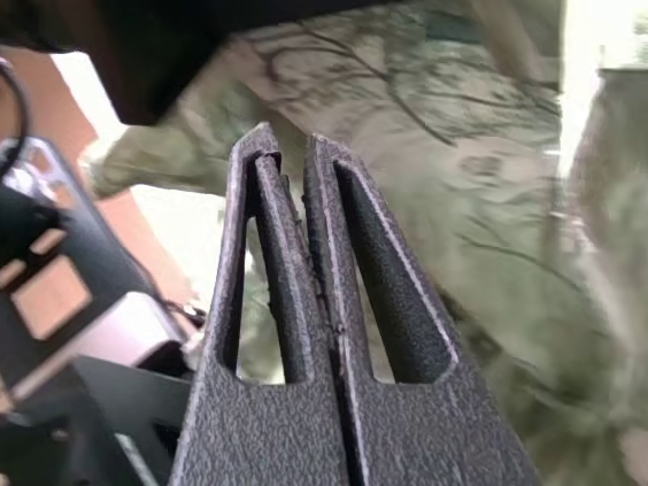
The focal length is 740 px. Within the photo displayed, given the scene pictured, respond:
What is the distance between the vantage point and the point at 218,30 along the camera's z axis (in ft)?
0.77

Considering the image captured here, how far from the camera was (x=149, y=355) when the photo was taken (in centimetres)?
59.4

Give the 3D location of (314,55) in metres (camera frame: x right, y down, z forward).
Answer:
(-0.004, -0.064, 0.251)

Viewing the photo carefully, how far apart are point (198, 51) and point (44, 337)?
46.8 centimetres

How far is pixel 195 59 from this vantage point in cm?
23.7

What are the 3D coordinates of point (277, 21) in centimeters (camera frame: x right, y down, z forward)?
(-1.5, -6.9, 22.5)

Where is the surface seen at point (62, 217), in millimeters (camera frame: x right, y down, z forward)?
(-241, -23, 659)

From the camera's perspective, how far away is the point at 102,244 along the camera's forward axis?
64.3cm

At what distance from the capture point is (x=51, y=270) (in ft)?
2.14

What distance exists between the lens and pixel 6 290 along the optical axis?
66.3 cm

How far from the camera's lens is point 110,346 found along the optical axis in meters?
0.60

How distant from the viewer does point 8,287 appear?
2.175 ft

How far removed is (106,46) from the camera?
209 millimetres
